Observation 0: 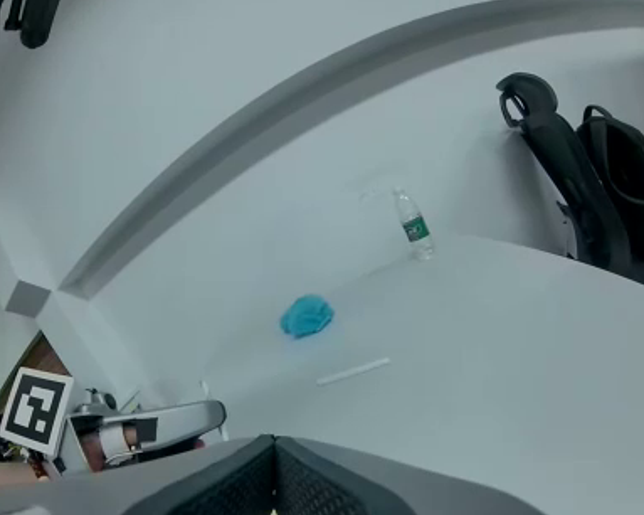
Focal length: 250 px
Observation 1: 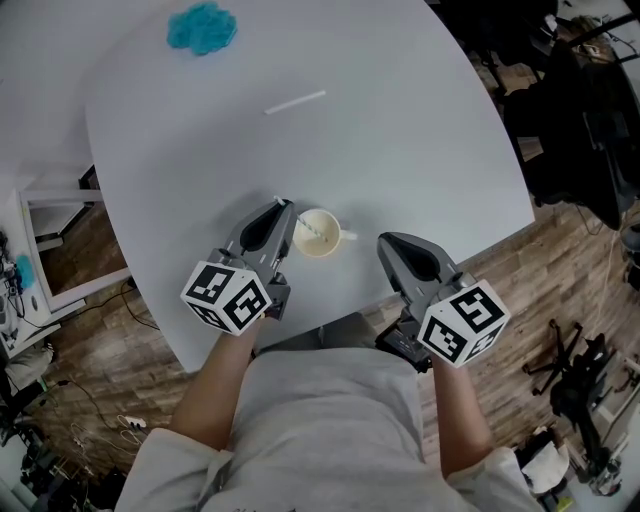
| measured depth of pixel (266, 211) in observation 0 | 105.5 cm |
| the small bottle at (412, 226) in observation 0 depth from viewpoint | 76.1 cm |
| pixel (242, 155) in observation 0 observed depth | 102.8 cm |
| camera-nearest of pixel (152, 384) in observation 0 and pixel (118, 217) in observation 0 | Pixel (118, 217) in observation 0 |
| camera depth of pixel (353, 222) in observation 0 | 105.2 cm |
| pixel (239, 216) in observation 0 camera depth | 106.0 cm |
